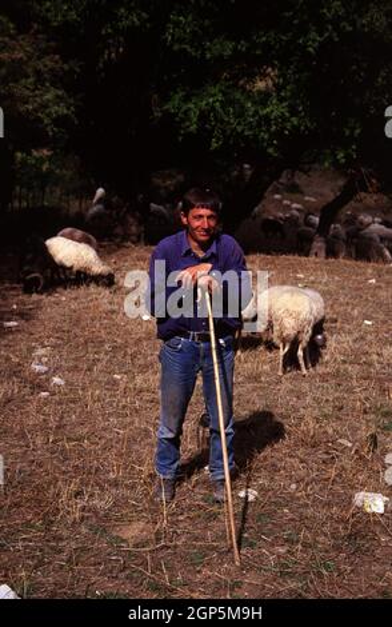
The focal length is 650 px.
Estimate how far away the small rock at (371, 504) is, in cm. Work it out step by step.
Edges: (353, 499), (387, 504)
Physical span ≈ 25.5 cm
Apparent span = √((387 - 353)² + (504 - 499)²) = 34 px
Depth = focal length · physical span / apparent span = 650 · 25.5 / 34 = 487.5 cm
